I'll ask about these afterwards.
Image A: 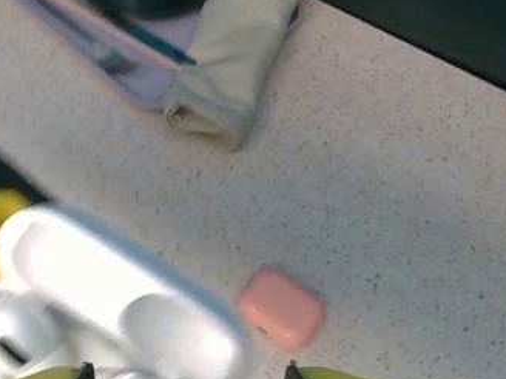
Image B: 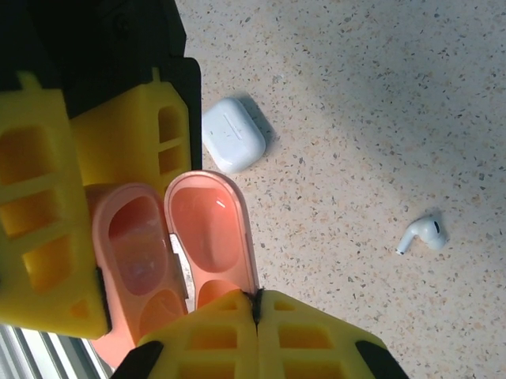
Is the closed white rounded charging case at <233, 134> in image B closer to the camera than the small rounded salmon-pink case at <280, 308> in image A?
Yes.
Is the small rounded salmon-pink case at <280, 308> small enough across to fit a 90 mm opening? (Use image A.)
Yes.
